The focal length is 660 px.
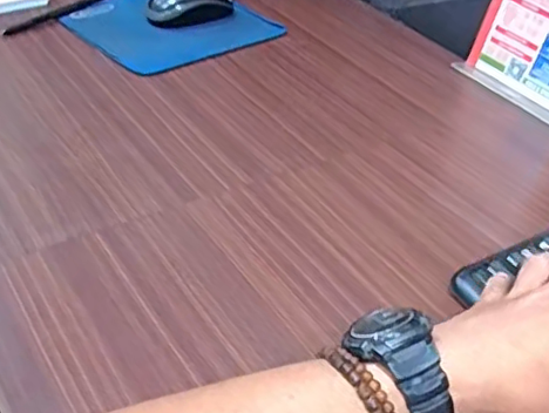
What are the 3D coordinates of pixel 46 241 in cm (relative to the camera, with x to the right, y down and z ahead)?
(-16.1, 2.5, 46.3)

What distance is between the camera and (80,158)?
0.540 meters

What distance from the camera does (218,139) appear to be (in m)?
0.584

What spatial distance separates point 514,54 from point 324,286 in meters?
0.416

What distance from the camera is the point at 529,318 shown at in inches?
13.49

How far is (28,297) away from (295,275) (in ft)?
0.581

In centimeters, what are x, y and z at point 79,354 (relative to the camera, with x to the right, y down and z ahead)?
(-11.4, 8.7, 38.5)

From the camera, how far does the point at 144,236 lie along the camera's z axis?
476mm

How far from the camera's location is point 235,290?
17.47 inches

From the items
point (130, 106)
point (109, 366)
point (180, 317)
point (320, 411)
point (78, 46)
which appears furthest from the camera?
point (78, 46)

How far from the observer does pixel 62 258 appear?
1.483 feet

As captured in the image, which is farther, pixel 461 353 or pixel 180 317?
pixel 180 317

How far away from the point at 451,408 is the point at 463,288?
0.555 feet

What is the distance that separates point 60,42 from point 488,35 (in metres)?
0.473

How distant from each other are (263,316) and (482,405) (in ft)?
0.524

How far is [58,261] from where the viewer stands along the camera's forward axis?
0.450 m

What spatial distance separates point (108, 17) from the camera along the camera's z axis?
0.756 metres

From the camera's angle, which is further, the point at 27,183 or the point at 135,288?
the point at 27,183

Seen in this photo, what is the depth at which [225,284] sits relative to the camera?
1.466 ft

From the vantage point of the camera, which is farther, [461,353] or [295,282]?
[295,282]

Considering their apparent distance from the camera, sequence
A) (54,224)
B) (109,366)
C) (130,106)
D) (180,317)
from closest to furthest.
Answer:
1. (109,366)
2. (180,317)
3. (54,224)
4. (130,106)

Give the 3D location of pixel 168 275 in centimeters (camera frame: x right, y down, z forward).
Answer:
(-7.2, 4.7, 44.8)

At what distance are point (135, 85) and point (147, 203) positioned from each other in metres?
0.189
